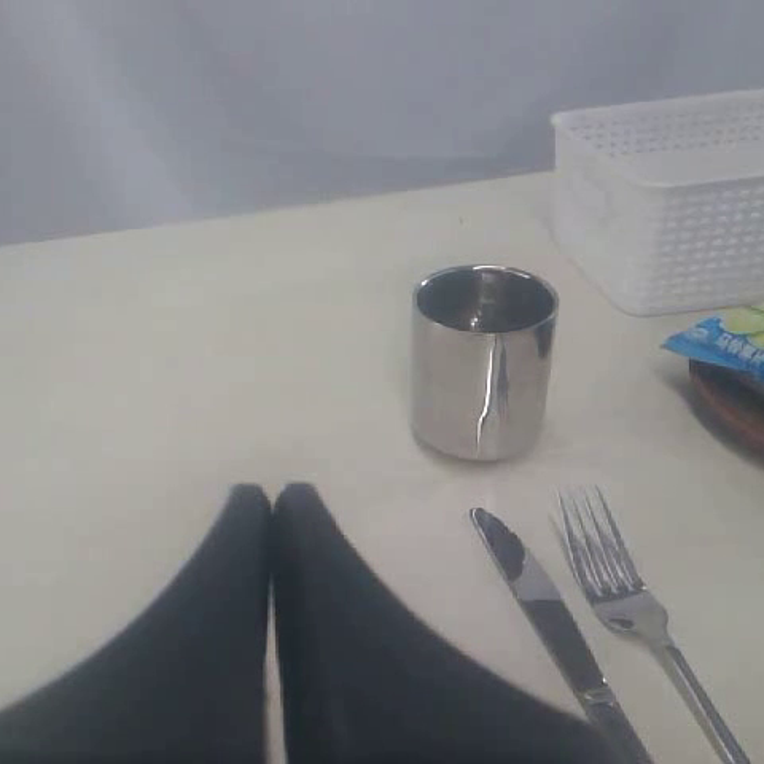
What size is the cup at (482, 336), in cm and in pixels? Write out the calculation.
Real size: about 9.4 cm
Edges: (470, 459), (489, 266)
Apparent size = sqrt((489 - 470)^2 + (459 - 266)^2) = 194 px
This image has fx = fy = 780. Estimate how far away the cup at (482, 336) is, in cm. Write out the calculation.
Distance = focal length * real size / apparent size = 780 * 9.4 / 194 = 37.8 cm
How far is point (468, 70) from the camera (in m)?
0.945
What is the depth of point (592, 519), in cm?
34.5
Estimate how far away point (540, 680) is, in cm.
28.3
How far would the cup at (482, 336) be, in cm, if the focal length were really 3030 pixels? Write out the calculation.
Distance = focal length * real size / apparent size = 3030 * 9.4 / 194 = 146.8 cm
